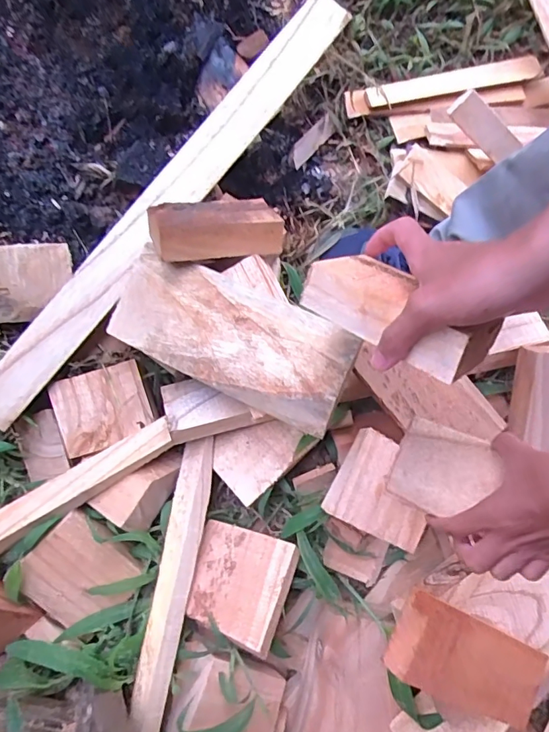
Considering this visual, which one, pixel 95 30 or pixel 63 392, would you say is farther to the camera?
pixel 95 30

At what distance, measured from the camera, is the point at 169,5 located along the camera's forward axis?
0.668 meters

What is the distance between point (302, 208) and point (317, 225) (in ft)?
0.110

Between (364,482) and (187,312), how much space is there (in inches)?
11.15

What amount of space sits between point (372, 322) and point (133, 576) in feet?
1.374

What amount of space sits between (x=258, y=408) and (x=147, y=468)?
0.556ft

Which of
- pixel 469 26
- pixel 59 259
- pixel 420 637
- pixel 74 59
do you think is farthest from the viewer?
pixel 469 26

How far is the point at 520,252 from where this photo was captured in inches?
11.39

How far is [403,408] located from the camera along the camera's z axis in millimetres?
588

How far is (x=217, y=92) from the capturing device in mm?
676

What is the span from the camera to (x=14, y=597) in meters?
0.526

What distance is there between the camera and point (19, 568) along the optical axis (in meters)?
0.529

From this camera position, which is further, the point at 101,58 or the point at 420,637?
the point at 101,58

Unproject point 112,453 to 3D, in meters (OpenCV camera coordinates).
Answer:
(-0.188, 0.102, 0.560)

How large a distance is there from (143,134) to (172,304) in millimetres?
254

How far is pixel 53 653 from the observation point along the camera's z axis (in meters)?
0.481

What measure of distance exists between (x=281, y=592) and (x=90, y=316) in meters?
0.388

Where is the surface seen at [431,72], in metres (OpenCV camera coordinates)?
(0.241, -0.451, 0.741)

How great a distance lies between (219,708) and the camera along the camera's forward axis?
20.59 inches

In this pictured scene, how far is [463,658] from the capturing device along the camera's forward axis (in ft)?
1.612

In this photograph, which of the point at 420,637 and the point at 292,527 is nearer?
the point at 420,637

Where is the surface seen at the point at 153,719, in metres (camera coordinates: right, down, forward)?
(-0.125, 0.367, 0.501)

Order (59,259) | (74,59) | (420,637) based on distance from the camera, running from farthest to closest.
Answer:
1. (74,59)
2. (59,259)
3. (420,637)
